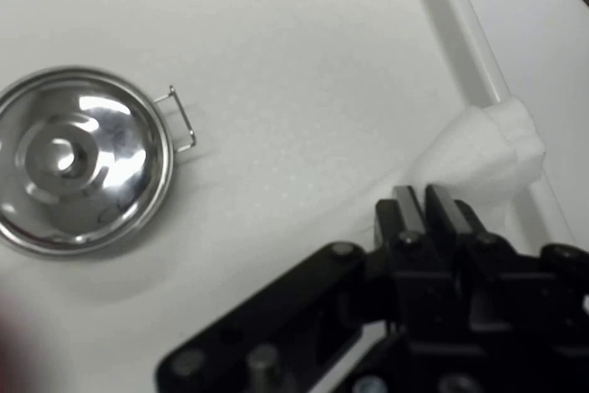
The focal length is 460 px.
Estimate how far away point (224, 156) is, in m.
0.285
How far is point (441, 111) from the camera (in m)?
0.299
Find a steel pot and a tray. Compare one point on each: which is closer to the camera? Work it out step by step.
Steel pot: at (72, 149), depth ≈ 25.4 cm
Tray: at (311, 38), depth ≈ 30.2 cm
Depths: 25.4 < 30.2
Closer: steel pot
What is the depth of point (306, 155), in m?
0.289
